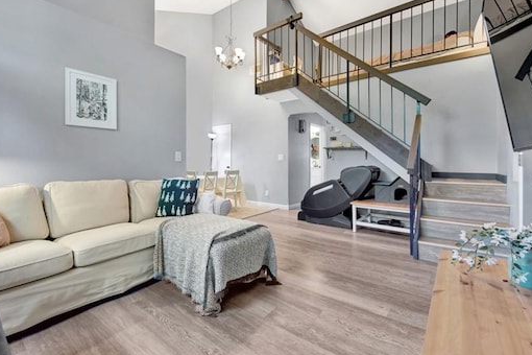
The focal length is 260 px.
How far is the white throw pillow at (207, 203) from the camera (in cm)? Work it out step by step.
Endpoints: (206, 191), (206, 213)
Real size ≈ 24.8 cm
Apparent size = 213 - 191 = 22 px
Depth = focal length × real size / apparent size = 260 × 24.8 / 22 = 293.1 cm
